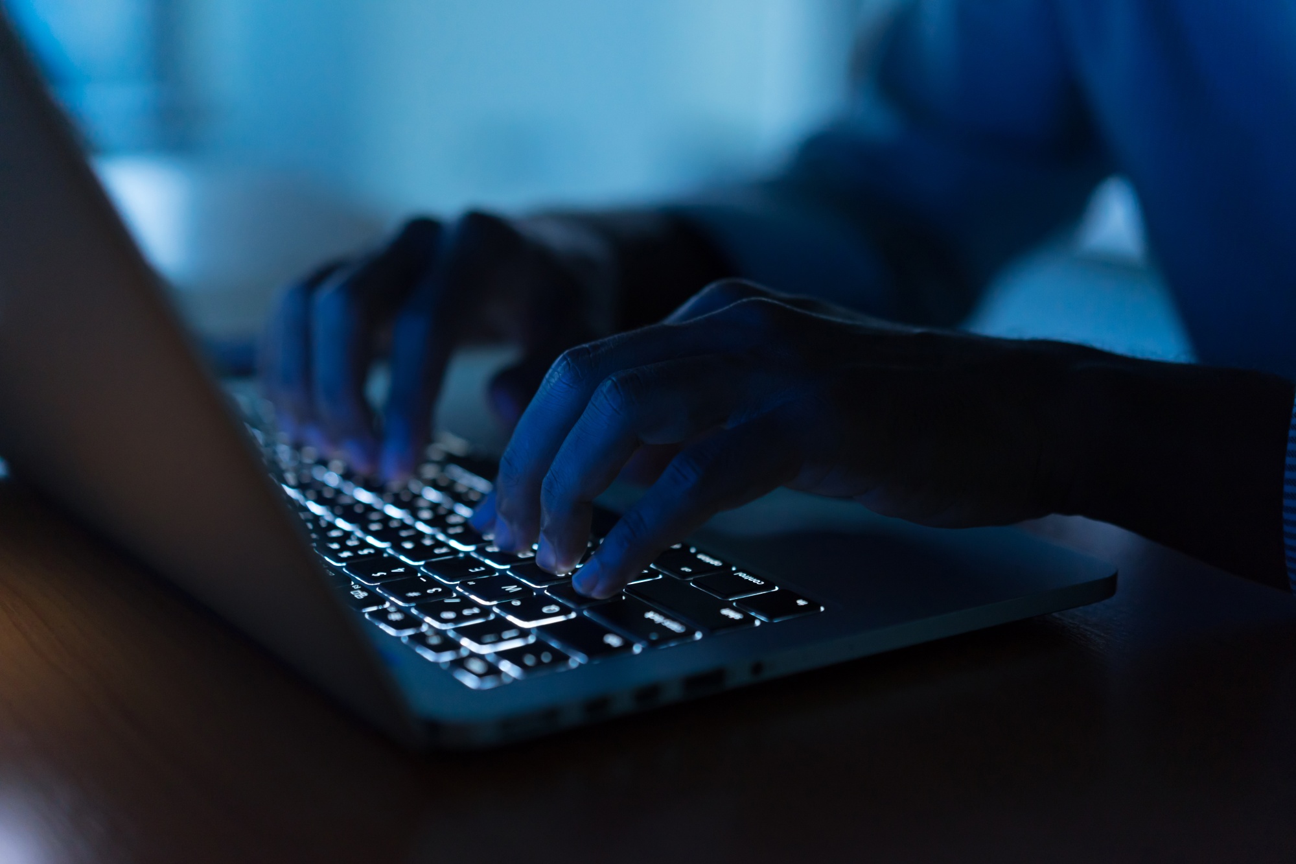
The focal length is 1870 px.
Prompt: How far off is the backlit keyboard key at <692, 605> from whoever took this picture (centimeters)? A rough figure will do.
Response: 54 cm.

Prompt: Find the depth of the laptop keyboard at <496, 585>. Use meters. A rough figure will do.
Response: 0.56 m.

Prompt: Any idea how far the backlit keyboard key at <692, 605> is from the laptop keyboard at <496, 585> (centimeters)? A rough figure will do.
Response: 6 cm.

